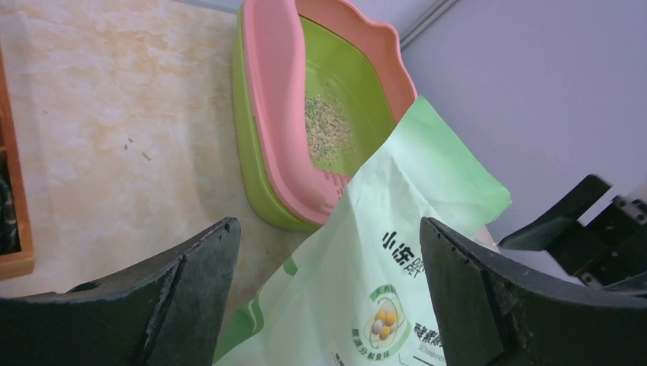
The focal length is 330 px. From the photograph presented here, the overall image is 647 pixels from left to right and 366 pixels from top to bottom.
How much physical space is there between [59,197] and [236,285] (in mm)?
187

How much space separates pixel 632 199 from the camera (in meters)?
0.324

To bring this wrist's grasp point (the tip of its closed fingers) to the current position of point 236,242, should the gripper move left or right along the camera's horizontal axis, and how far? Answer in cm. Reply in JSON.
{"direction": "left", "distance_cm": 4.1}

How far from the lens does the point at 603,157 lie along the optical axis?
691mm

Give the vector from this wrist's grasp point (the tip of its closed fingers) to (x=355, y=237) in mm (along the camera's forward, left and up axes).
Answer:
(47, -16, -13)

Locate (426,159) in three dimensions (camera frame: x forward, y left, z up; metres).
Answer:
(0.213, -0.063, 0.015)

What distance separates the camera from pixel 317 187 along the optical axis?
1.153 feet

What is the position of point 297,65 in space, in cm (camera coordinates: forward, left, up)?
(36.3, 3.4, 13.0)

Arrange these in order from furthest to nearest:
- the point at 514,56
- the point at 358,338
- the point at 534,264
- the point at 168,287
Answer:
the point at 534,264 > the point at 514,56 > the point at 358,338 > the point at 168,287

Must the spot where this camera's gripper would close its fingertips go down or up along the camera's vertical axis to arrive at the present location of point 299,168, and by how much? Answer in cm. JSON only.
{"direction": "up", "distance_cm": 3.4}

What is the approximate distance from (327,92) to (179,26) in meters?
0.265

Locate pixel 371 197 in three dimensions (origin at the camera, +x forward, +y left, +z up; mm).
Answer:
(202, -26, -9)

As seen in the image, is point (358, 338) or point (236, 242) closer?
point (236, 242)

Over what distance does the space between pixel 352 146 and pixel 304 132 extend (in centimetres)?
24.8

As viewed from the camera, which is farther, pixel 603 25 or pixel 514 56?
pixel 514 56

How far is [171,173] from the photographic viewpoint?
1.218 ft

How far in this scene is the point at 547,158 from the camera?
30.00 inches

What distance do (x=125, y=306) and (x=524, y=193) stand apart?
2.973 feet

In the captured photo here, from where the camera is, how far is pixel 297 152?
35.0 cm

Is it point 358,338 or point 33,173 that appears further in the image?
point 33,173

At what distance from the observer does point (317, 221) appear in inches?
14.01

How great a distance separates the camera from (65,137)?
0.319 m

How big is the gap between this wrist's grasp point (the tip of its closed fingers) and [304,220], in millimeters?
205

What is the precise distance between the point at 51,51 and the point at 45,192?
0.163 m

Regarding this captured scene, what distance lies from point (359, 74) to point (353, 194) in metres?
0.479

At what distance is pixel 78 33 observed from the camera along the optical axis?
37.2cm

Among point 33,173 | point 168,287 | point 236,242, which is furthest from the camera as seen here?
point 33,173
